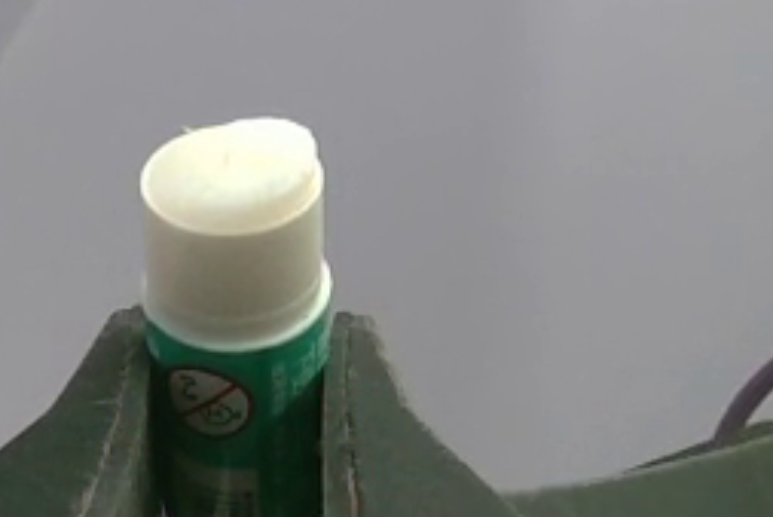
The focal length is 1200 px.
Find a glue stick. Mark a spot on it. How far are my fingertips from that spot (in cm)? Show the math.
Where the fingertips would meet: at (252, 341), depth ~ 14.9 cm
Glue stick: at (239, 279), depth ~ 11.3 cm
Forward = object depth - fingertip depth = 11.3 - 14.9 = -3.6 cm
Right of the fingertips ~ 0.0 cm
Down from the fingertips ~ -1.0 cm
Straight-line distance = sqrt(forward**2 + right**2 + down**2) = sqrt((-3.6)**2 + 0.0**2 + (-1.0)**2) = 3.7 cm
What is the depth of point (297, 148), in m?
0.12
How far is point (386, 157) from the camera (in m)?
0.87
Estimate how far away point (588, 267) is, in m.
0.82
